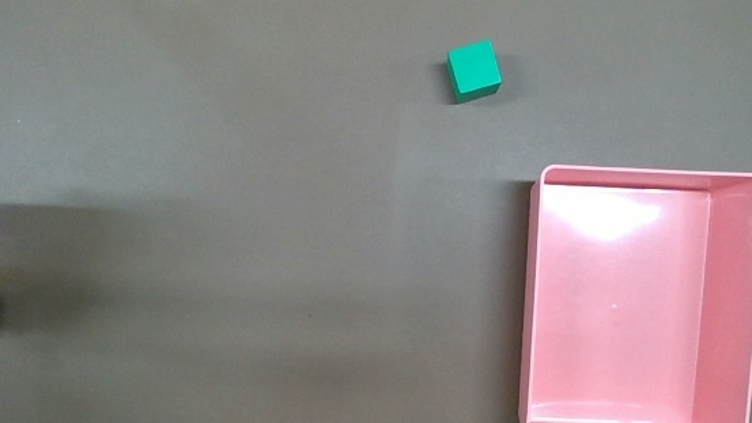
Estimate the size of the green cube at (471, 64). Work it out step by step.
Physical size ≈ 5.7 cm
Endpoints: (466, 45), (481, 96)
Size in pixels = √((481 − 466)² + (96 − 45)²) = 53 px
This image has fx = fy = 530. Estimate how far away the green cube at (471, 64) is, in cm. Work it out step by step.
Depth = focal length × physical size ÷ size in pixels = 530 × 5.7 ÷ 53 = 57.0 cm
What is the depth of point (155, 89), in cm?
62.8
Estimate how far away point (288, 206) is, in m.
0.641
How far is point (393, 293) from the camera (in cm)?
65.1
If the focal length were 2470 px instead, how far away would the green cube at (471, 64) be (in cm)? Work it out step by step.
Depth = focal length × physical size ÷ size in pixels = 2470 × 5.7 ÷ 53 = 265.6 cm
